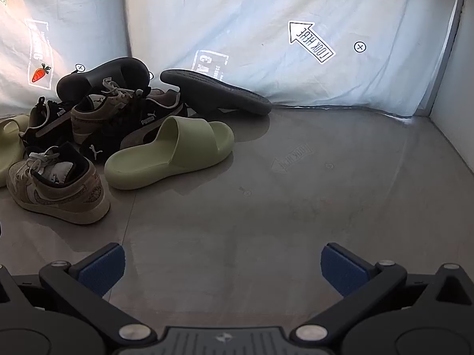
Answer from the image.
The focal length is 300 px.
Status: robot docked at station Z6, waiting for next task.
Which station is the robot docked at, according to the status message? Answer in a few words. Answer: Station Z6
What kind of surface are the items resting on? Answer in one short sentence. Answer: They are on a smooth, shiny grey-brown floor.
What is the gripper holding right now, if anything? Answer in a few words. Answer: Nothing, it's empty
Which is farther from the spot the photo was taken from, the tan sneaker at (59, 184) or the pale green slide at (172, 152)? Answer: pale green slide
How much distance lies between the tan sneaker at (59, 184) and the pale green slide at (172, 152), point to point in millimetres? Answer: 219
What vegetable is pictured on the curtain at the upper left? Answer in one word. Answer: Carrot
